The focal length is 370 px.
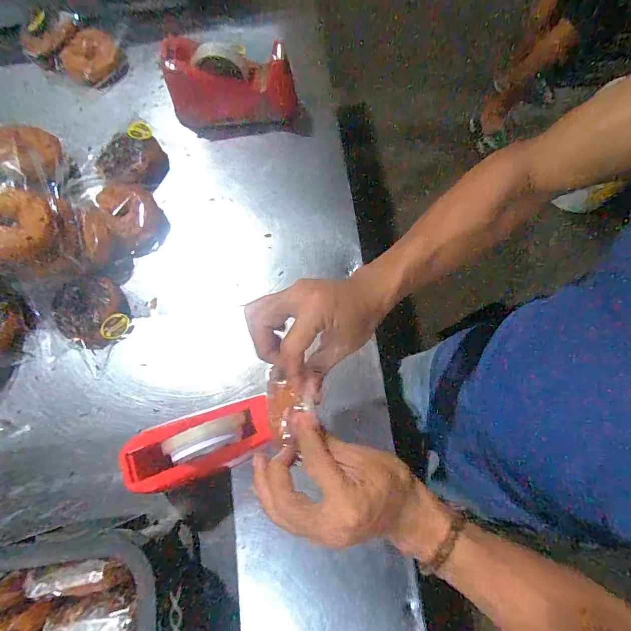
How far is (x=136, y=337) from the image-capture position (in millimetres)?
531

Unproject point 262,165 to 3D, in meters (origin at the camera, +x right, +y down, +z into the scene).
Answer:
(-0.088, -0.246, 0.604)

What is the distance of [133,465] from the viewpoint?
1.254 ft

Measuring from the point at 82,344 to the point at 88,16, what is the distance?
1.819ft

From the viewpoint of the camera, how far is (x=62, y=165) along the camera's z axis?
546 mm

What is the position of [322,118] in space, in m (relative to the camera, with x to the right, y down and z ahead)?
(0.011, -0.325, 0.606)

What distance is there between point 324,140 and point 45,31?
494 millimetres

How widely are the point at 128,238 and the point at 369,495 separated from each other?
483 millimetres

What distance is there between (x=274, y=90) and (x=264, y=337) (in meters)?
0.456

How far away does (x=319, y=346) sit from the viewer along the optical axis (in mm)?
320

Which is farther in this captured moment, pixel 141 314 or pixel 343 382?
pixel 141 314

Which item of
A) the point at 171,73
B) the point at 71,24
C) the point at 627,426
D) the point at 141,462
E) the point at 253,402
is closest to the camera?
the point at 627,426

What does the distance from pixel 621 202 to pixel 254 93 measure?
51.8cm

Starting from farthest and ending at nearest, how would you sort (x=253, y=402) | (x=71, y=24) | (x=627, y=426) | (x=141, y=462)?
(x=71, y=24)
(x=253, y=402)
(x=141, y=462)
(x=627, y=426)

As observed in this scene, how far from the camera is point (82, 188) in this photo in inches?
21.44

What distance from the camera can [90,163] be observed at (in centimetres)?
56.5

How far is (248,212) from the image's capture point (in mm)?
602

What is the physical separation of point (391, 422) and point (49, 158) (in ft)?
1.946

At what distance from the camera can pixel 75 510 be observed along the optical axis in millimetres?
450

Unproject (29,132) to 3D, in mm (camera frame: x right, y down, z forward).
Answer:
(-411, -262, 528)

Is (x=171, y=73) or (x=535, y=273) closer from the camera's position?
(x=535, y=273)

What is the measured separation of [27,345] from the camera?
502mm
